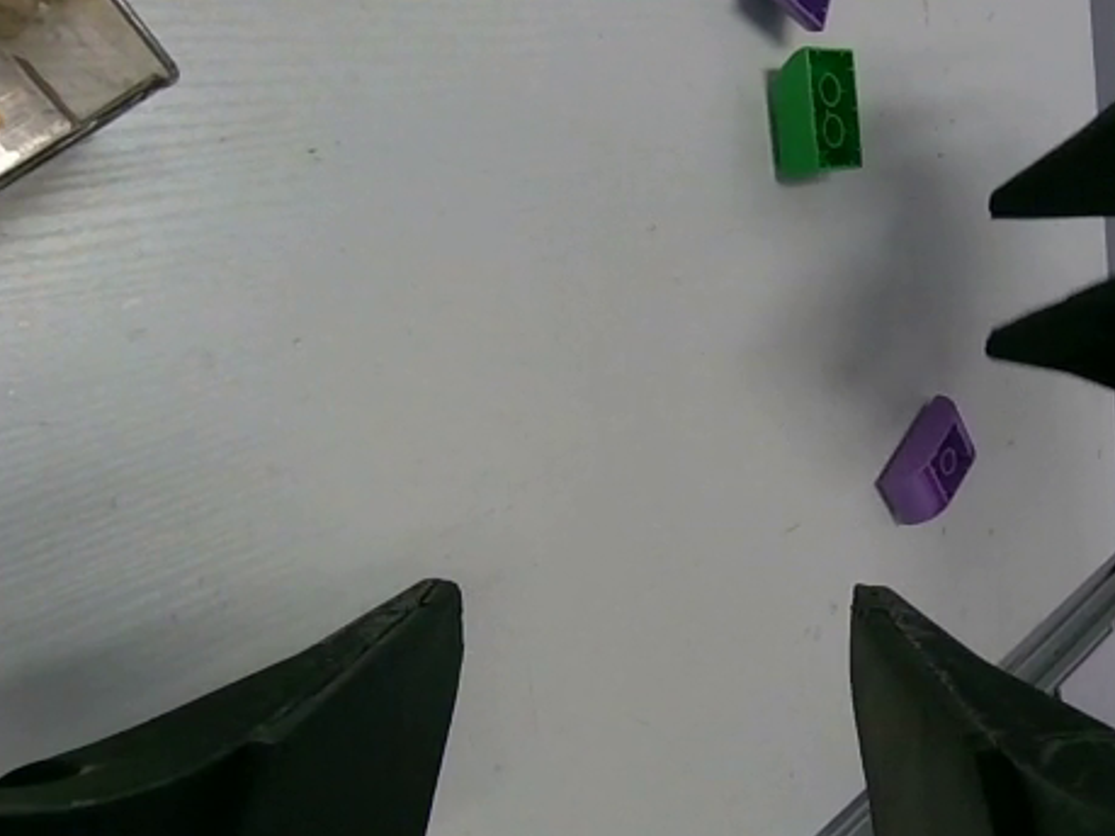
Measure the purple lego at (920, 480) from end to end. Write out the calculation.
Physical size ≈ 6.0 cm
Opposite edges: (897, 519), (959, 417)
Size in the image = sqrt((959 - 897)^2 + (519 - 417)^2) = 119 px
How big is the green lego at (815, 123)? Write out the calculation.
Physical size ≈ 4.9 cm
Opposite edges: (810, 49), (819, 172)
Size in the image = sqrt((819 - 810)^2 + (172 - 49)^2) = 123 px
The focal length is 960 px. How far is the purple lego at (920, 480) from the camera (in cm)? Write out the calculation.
Distance from the camera = focal length * physical size / size in the image = 960 * 6.0 / 119 = 48.4 cm
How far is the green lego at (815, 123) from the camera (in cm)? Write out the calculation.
Distance from the camera = focal length * physical size / size in the image = 960 * 4.9 / 123 = 38.2 cm
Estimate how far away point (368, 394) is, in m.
0.287
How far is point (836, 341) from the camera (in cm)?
44.0
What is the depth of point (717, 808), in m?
0.416
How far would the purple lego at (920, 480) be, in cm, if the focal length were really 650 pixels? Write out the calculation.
Distance from the camera = focal length * physical size / size in the image = 650 * 6.0 / 119 = 32.8 cm
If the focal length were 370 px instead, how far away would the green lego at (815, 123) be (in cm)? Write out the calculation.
Distance from the camera = focal length * physical size / size in the image = 370 * 4.9 / 123 = 14.7 cm
